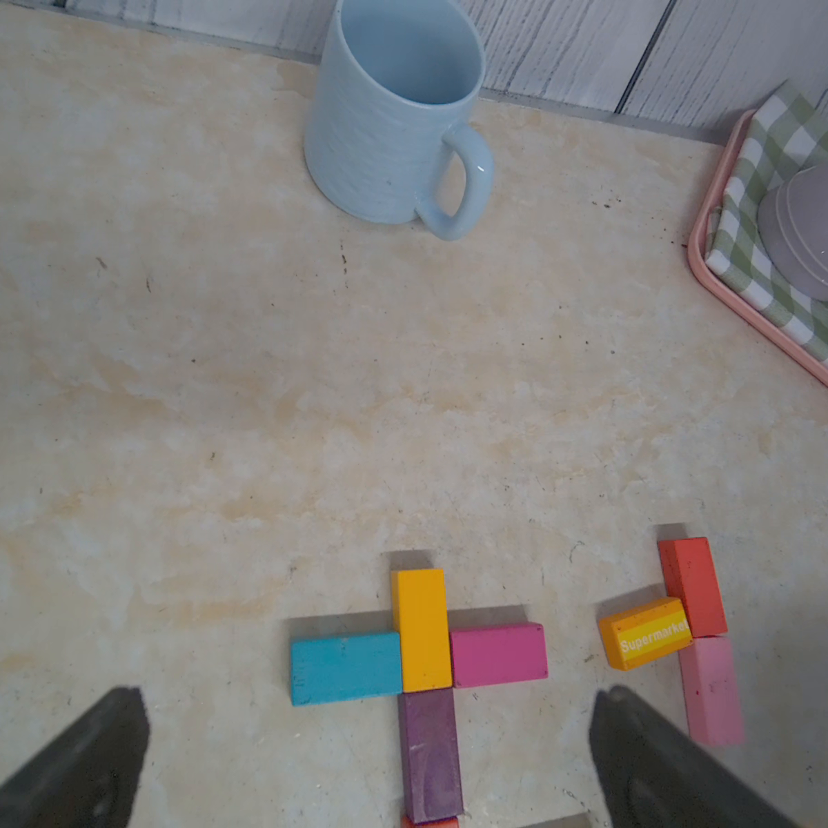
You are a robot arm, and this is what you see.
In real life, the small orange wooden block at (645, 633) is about six centimetres long.
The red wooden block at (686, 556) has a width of three centimetres.
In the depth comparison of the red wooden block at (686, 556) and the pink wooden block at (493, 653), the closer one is the pink wooden block.
